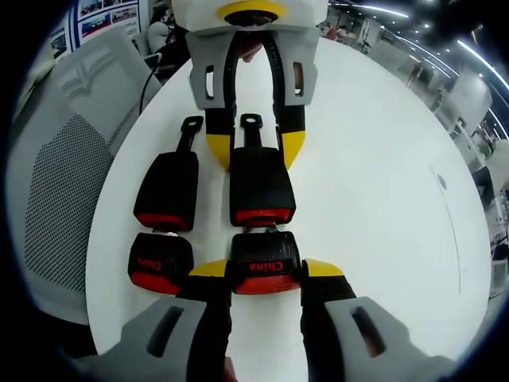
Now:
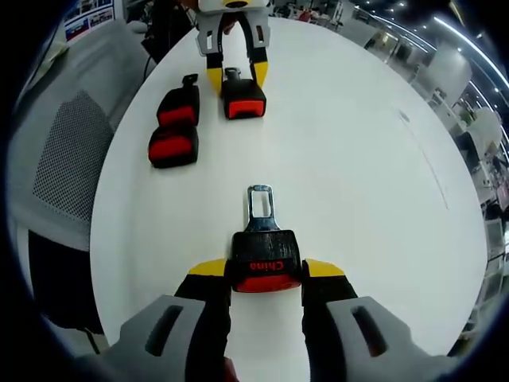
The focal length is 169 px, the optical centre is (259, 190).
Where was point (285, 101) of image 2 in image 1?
[325, 178]
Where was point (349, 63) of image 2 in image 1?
[390, 101]
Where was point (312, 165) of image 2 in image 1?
hidden
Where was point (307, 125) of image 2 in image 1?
[349, 226]
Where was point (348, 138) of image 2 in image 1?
[392, 237]
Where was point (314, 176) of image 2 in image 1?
hidden
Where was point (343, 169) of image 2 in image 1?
[376, 292]
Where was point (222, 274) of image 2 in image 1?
on the gripper
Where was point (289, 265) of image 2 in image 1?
on the gripper
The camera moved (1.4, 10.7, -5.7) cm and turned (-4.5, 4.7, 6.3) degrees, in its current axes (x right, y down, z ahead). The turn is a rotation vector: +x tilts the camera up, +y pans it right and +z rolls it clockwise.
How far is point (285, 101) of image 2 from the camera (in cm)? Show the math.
In image 1: (325, 178)
Lens distortion: too large to triangulate
Estimated depth ≈ 24.2 cm
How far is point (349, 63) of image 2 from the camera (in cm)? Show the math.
In image 1: (390, 101)
Lens distortion: too large to triangulate
Estimated depth ≈ 38.2 cm
